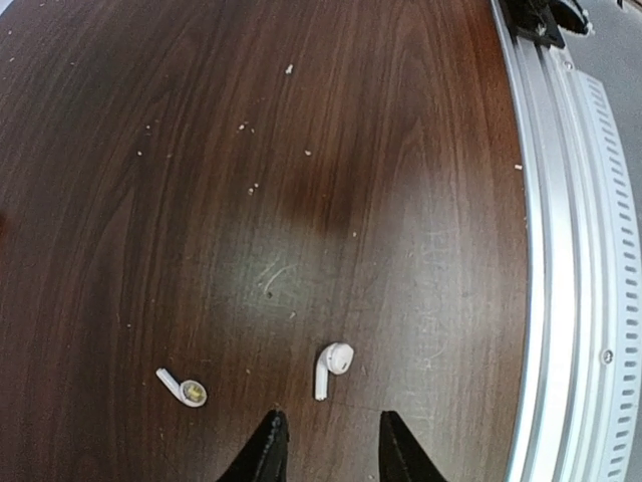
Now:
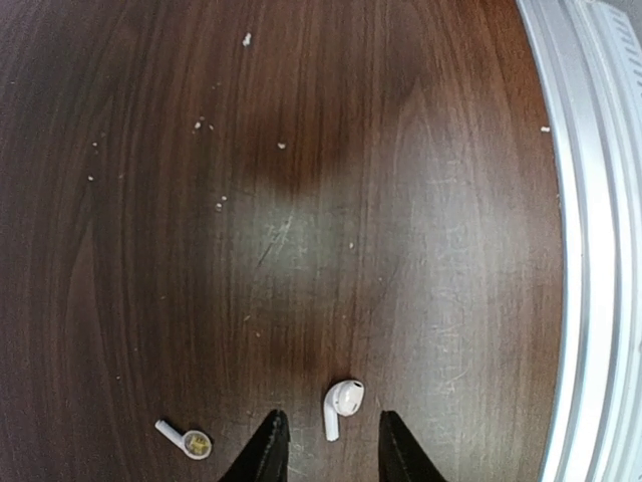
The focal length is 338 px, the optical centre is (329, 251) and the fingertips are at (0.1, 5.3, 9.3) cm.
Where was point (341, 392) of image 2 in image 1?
[334, 350]
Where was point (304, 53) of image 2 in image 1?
[333, 87]
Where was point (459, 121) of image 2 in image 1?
[448, 153]
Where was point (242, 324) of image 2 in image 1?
[255, 288]
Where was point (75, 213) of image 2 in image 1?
[119, 180]
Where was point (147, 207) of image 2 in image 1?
[189, 183]
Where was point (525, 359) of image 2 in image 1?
[493, 349]
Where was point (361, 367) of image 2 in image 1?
[352, 335]
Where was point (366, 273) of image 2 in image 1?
[364, 257]
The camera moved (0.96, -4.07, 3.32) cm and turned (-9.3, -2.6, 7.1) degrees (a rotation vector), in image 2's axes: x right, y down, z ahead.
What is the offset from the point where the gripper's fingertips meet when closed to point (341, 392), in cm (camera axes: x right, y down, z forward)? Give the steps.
Same point in image 1: (334, 350)
Lens distortion: small
Without the rotation = (334, 350) rotated by (9.3, 2.6, -7.1) degrees = (357, 291)
Shift in y = 291 - 392 = -101 px
Pixels from centre = 291 - 251 = 40 px
Depth = (focal length * move down - pixels from centre * move ahead) / shift = (338 * (-4.07) - 40 * 3.32) / (-101) = (-1375.66 - 132.8) / (-101) = -1508.46 / (-101) = 14.9 cm
Right of the camera ≈ 0.6 cm
Down from the camera ≈ 6.6 cm
From the fingertips = (right, down, depth) - fingertips = (0.6, 6.6, 14.9) - (0.1, 5.3, 9.3) = (0.5, 1.3, 5.6) cm
Would closing now pinch that exact spot? no
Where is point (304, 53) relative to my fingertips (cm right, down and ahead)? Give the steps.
Same point in image 1: (333, 87)
Lens distortion: too large to triangulate
Depth by eye ≈ 16.9 cm
Right of the camera ≈ -1.4 cm
Down from the camera ≈ -11.2 cm
From the fingertips = (right, down, depth) - fingertips = (-1.4, -11.2, 16.9) - (0.1, 5.3, 9.3) = (-1.5, -16.5, 7.6) cm
Would closing now pinch that exact spot? no
